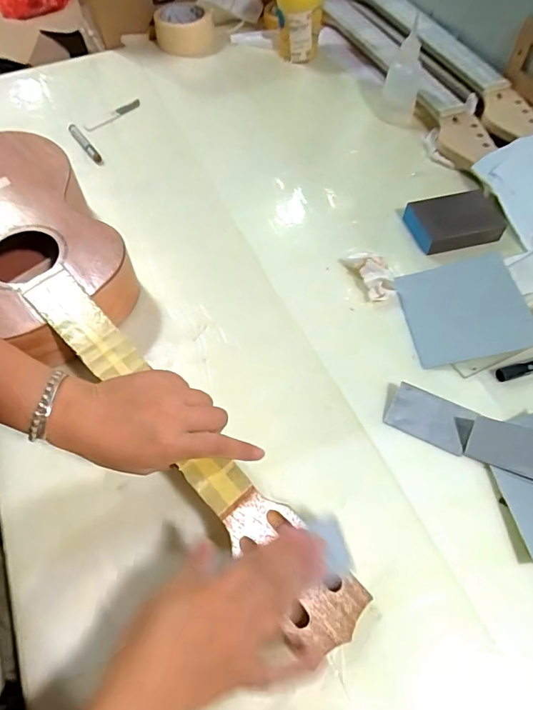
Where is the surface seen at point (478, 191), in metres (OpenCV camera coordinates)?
(0.261, -0.201, 0.564)

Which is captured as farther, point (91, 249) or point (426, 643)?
point (91, 249)

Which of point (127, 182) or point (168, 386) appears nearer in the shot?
point (168, 386)

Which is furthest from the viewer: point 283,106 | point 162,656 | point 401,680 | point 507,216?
point 283,106

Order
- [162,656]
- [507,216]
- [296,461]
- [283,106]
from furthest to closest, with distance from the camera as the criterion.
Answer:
[283,106] > [507,216] > [296,461] > [162,656]

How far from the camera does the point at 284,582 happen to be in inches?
12.69

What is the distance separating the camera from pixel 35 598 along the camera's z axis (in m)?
0.37

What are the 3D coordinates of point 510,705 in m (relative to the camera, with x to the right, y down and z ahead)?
(0.172, 0.247, 0.323)

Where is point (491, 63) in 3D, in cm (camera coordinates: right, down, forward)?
(32.5, -42.1, 66.1)

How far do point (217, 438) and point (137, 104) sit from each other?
62.0 centimetres

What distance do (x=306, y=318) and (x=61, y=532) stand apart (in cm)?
31.3

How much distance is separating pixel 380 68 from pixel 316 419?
62.3 cm

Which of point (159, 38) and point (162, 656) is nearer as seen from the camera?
point (162, 656)

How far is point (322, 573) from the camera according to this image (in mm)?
339

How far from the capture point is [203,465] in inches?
13.93

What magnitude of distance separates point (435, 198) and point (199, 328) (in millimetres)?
331

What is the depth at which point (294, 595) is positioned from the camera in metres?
0.33

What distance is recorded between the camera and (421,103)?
2.216 feet

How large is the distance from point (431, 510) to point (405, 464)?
0.142 ft

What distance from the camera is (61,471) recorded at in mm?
418

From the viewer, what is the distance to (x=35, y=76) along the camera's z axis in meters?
0.78

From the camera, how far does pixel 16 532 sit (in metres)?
0.40

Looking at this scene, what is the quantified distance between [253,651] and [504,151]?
61.7 cm
